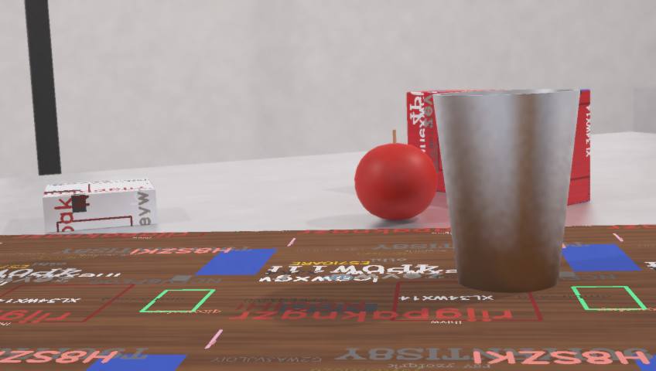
I want to know how far the cup at [507, 183] is from the camera. 16 inches
I want to know how far the box at [99, 205] is from the camera. 26 inches
I want to know how far the surface at [577, 167] is from the camera. 27 inches
